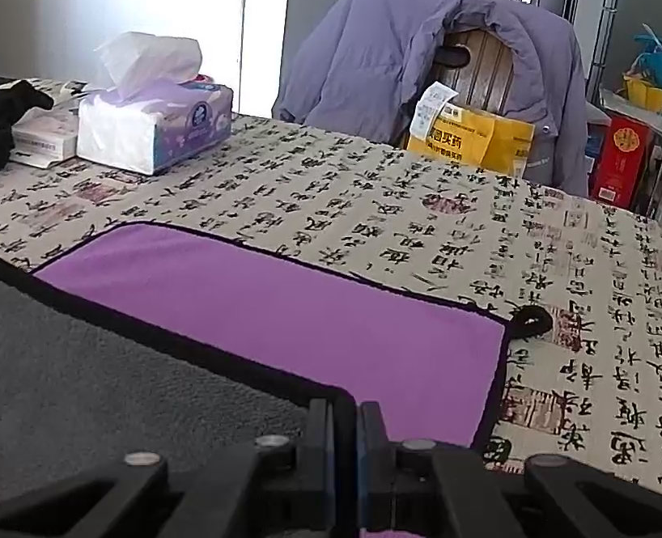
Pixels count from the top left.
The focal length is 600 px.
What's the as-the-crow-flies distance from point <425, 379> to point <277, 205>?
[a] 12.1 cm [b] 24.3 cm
b

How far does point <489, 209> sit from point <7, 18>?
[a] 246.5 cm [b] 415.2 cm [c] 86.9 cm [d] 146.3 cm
b

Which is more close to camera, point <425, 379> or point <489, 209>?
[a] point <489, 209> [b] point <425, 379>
b

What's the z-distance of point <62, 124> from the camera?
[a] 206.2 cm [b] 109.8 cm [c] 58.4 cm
c

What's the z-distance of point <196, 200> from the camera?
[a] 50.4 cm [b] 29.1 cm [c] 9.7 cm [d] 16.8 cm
a

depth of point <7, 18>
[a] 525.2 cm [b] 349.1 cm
b

